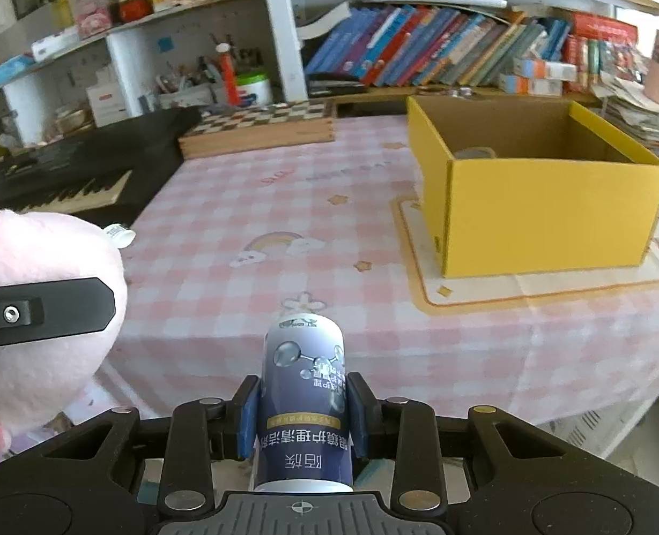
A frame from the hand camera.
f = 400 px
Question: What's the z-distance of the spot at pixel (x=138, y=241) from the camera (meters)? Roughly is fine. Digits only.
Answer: 0.49

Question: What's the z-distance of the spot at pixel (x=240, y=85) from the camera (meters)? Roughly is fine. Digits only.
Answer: 0.81

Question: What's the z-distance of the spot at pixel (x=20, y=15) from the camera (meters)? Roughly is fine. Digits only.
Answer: 0.80

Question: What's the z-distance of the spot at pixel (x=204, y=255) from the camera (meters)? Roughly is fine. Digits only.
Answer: 0.44

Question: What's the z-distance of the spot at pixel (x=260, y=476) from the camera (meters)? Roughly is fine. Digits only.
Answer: 0.09

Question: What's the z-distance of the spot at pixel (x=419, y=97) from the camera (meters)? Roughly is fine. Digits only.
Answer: 0.45

